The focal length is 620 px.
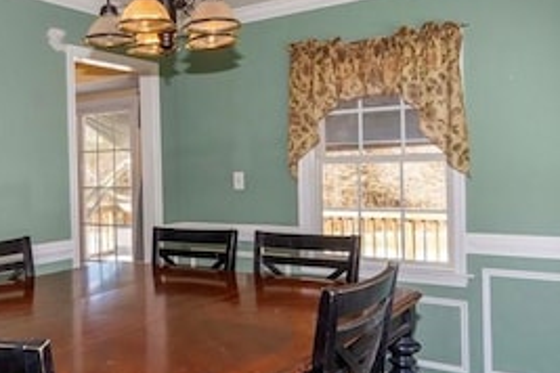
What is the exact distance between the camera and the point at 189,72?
4.41 m

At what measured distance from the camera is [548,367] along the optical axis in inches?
139

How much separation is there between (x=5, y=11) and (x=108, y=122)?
6.85 ft

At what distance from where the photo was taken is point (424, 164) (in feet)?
12.5

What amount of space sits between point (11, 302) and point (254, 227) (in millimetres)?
2324

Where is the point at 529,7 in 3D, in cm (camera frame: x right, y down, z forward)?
(123, -92, 350)

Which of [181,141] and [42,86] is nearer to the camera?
[42,86]

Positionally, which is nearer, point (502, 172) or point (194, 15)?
point (194, 15)

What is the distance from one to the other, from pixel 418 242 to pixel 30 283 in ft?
7.54

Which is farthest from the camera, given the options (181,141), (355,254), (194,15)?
(181,141)

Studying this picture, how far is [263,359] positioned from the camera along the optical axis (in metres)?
1.52

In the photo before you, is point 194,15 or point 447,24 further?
point 447,24

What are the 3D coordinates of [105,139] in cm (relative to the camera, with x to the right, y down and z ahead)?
(-154, -42, 525)

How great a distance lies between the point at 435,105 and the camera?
3.65m

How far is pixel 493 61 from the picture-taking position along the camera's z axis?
3.59m

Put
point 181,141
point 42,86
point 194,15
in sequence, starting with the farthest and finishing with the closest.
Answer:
point 181,141, point 42,86, point 194,15

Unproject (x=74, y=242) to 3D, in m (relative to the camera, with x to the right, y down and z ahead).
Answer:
(-1.27, 0.34, 3.64)

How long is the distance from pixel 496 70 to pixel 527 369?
1.58 metres

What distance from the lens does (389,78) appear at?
375 cm

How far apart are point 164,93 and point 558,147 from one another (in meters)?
2.49

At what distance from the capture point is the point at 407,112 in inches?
151

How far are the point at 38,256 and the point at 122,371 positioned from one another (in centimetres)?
222

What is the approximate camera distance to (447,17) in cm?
367
